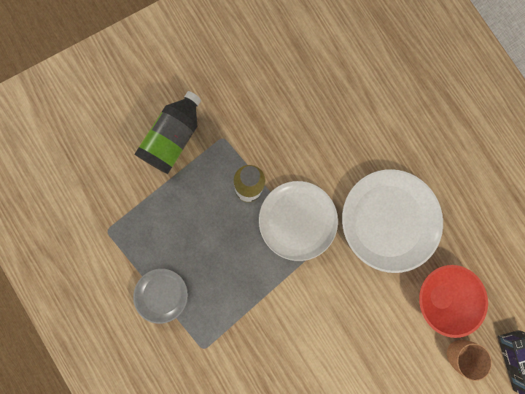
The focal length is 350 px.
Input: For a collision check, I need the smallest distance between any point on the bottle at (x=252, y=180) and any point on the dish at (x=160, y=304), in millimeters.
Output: 181
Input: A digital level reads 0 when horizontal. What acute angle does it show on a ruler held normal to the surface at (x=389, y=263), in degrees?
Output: 53
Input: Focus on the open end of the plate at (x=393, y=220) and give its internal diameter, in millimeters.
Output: 191
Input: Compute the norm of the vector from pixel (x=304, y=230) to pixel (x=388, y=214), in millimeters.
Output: 170
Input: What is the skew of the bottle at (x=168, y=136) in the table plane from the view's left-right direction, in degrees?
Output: 60
